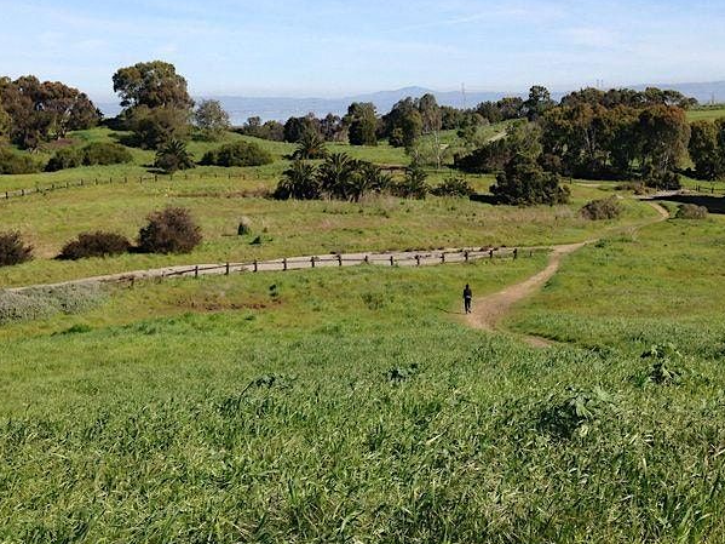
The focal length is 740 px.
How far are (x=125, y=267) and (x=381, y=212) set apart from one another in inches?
993

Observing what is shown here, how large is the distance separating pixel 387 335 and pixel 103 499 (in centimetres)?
2155

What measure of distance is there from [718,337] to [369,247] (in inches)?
1336

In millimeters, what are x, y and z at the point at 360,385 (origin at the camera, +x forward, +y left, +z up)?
(11715, 35, -1799)

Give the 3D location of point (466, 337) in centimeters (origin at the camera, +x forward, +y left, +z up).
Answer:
(2529, -357, -224)

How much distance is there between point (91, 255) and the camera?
46704 millimetres

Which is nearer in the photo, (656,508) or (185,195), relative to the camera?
(656,508)

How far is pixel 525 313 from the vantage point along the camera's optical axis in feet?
108

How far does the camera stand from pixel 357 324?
3115 centimetres

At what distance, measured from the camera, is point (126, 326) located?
3187 cm

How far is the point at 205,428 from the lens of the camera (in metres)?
8.67

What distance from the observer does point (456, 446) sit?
277 inches

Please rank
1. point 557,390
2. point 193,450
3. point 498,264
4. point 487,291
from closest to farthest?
point 193,450 → point 557,390 → point 487,291 → point 498,264

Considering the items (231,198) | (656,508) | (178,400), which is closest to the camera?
(656,508)

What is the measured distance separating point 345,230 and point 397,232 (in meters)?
4.01

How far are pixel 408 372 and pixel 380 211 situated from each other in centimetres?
5090

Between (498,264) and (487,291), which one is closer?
(487,291)

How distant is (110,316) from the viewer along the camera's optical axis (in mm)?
34498

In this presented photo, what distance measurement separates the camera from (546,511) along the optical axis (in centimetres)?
535

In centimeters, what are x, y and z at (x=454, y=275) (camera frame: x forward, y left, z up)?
(4304, -536, -22)

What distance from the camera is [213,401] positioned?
35.5 ft

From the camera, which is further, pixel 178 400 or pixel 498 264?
pixel 498 264

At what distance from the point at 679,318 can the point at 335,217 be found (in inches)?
1408
